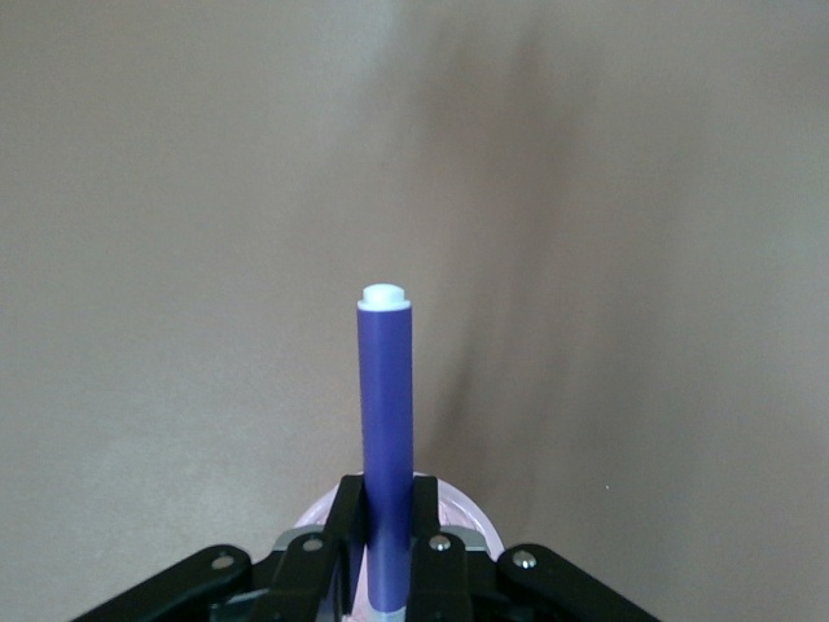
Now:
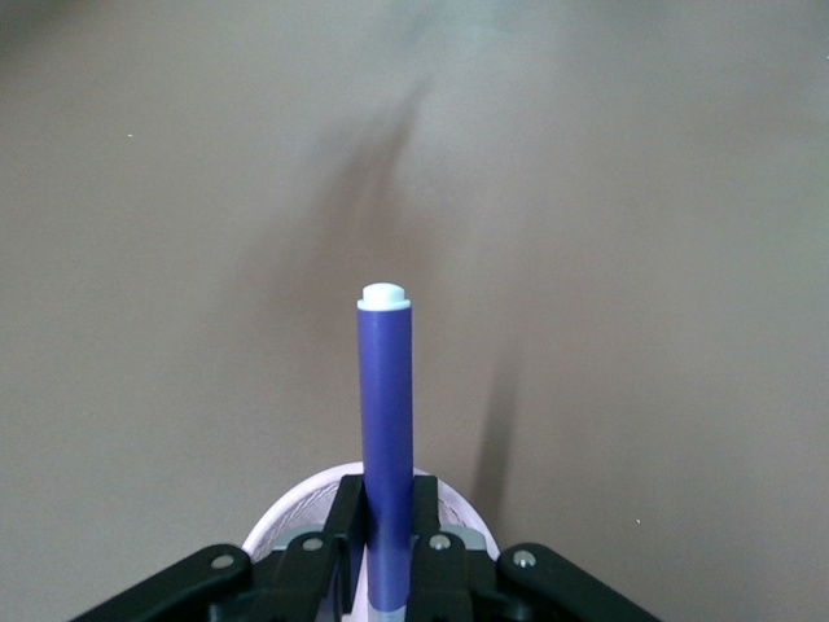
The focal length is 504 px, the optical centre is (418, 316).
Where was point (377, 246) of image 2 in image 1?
[400, 172]
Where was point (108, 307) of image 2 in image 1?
[100, 207]
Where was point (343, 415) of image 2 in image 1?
[354, 360]
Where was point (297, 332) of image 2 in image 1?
[309, 264]
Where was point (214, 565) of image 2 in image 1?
on the gripper
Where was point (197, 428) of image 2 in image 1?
[207, 357]
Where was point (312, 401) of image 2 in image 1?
[323, 342]
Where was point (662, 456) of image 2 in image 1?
[639, 432]
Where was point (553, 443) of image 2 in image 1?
[547, 410]
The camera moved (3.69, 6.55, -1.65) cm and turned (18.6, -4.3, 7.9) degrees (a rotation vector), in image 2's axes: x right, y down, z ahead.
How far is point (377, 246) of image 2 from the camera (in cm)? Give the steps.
Match in image 1: (400, 172)
Lens distortion: small
With the camera's turn undone = (400, 172) rotated by (-18.6, 4.3, -7.9) degrees = (430, 340)
Shift in y = 340 − 246 = 94 px
Pixels from centre = 340 − 316 = 24 px
Depth = (focal length × move down − pixels from centre × move ahead) ÷ shift = (504 × 6.55 − 24 × (-1.65)) ÷ 94 = (3301.2 − (-39.6)) ÷ 94 = 3340.8 ÷ 94 = 35.5 cm
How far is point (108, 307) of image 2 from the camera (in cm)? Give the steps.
Match in image 1: (100, 207)
Lens distortion: small
With the camera's turn undone = (100, 207) rotated by (-18.6, 4.3, -7.9) degrees = (151, 413)
Shift in y = 413 − 307 = 106 px
Pixels from centre = 413 − 316 = 97 px
Depth = (focal length × move down − pixels from centre × move ahead) ÷ shift = (504 × 6.55 − 97 × (-1.65)) ÷ 106 = (3301.2 − (-160.05)) ÷ 106 = 3461.25 ÷ 106 = 32.7 cm
